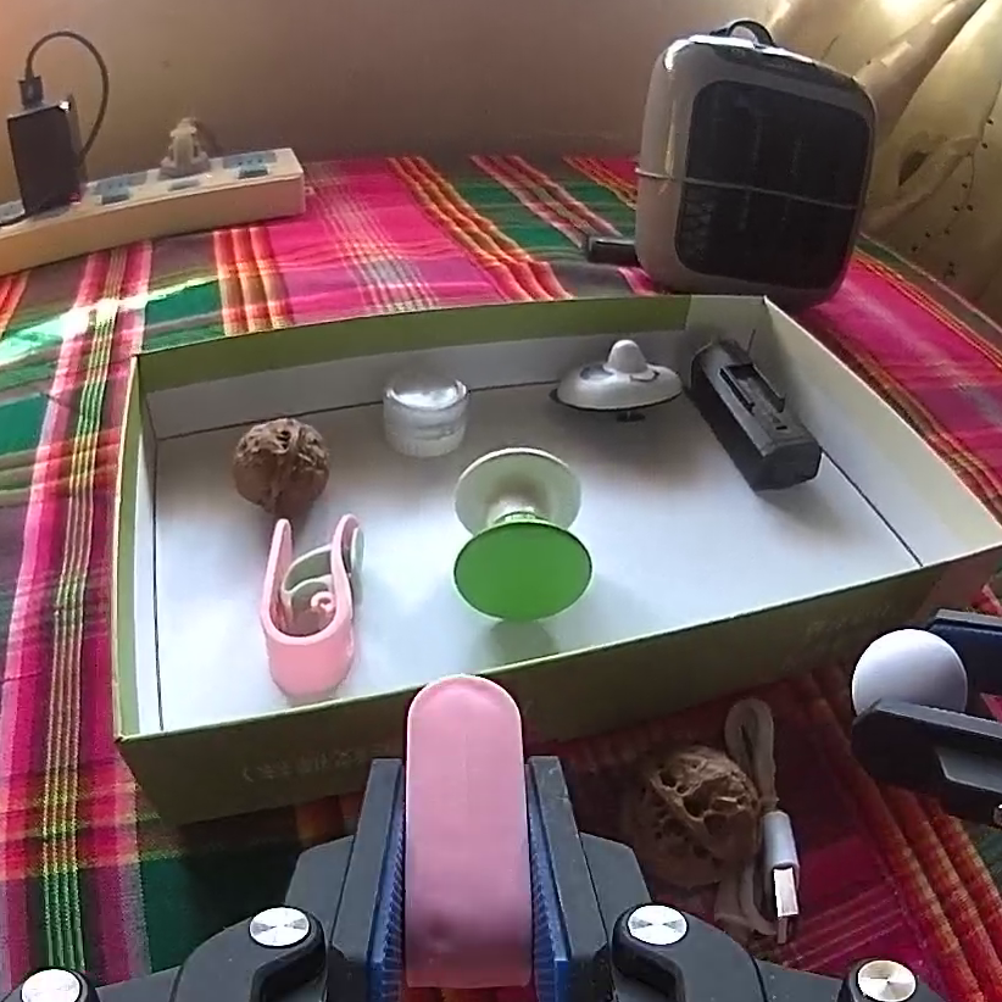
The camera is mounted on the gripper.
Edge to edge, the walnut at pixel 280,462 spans 0.027 m.
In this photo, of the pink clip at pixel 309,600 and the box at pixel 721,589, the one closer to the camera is the pink clip.
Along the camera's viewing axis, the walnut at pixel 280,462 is 0.200 m out.
